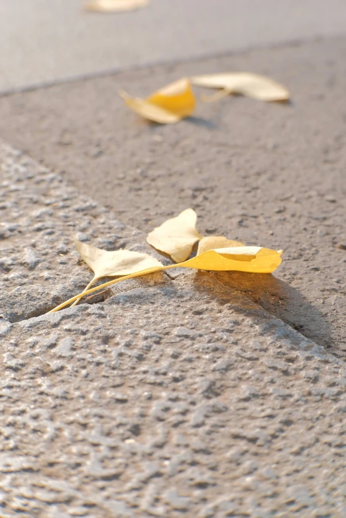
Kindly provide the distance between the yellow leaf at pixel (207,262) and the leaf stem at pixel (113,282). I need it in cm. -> 3.6
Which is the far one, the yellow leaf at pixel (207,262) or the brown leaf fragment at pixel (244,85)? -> brown leaf fragment
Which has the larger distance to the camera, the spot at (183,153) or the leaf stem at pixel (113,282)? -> spot at (183,153)
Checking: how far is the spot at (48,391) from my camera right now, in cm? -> 31.5
